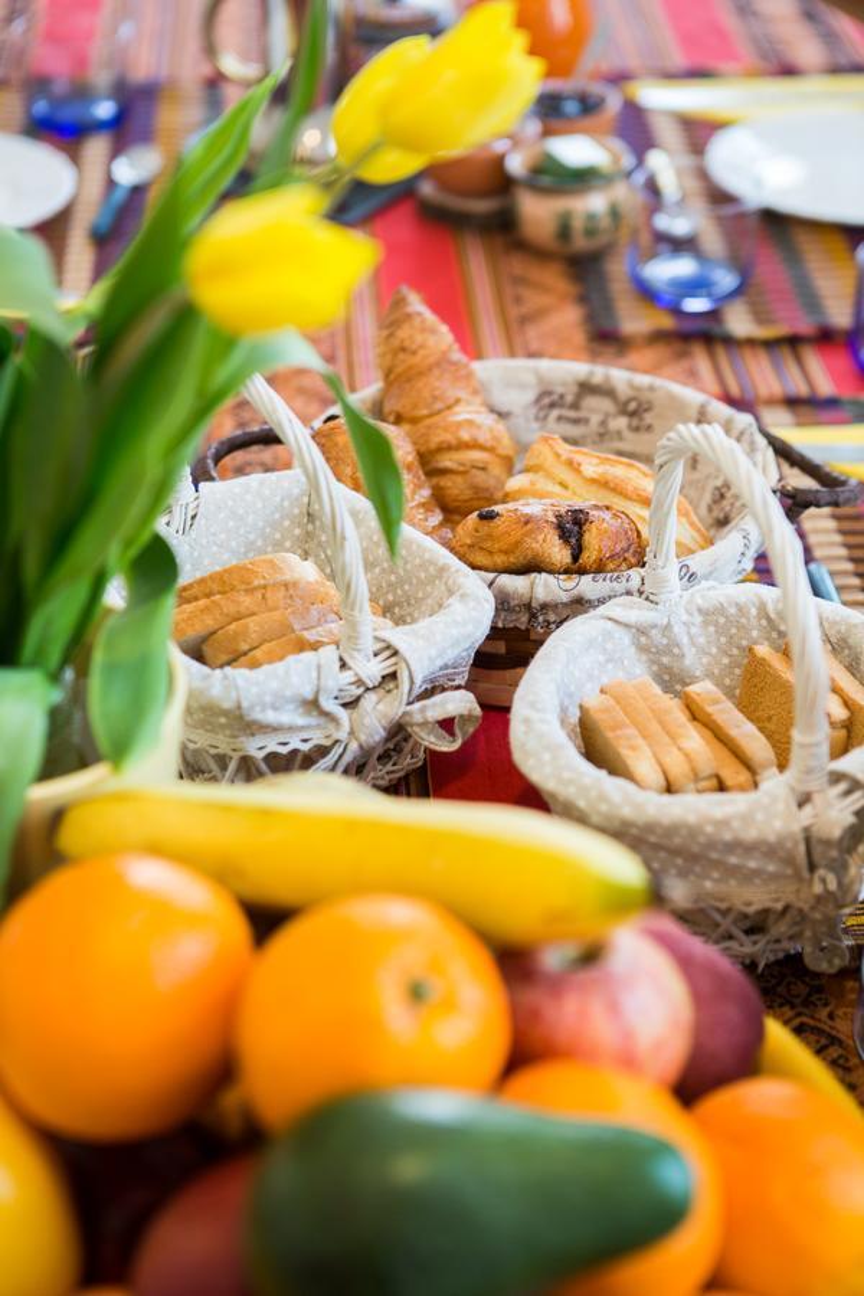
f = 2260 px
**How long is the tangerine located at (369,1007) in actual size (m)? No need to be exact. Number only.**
0.08

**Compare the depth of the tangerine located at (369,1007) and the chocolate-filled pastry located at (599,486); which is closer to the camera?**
tangerine

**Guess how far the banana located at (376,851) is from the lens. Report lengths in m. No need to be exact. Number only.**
0.70

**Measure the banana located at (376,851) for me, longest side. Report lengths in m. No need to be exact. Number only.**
0.18

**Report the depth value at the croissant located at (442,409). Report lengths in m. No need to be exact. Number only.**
1.19

